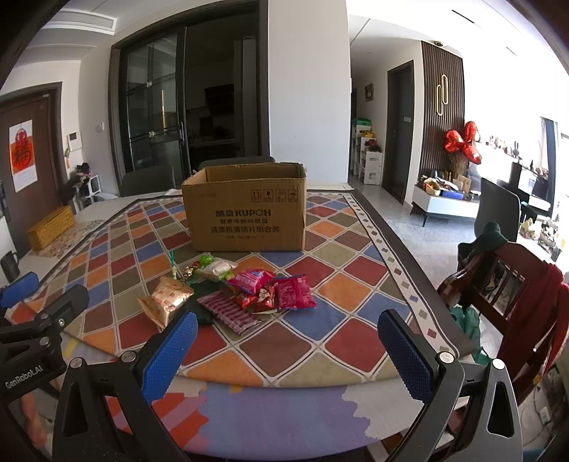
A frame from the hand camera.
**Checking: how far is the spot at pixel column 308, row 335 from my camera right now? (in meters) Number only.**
0.263

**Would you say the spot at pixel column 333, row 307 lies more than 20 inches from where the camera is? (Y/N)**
N

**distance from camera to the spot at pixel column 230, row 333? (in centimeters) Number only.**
26.9

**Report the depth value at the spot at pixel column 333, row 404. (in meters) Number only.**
0.180

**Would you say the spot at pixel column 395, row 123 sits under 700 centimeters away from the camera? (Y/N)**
Y

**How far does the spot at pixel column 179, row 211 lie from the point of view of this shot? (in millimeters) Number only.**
660

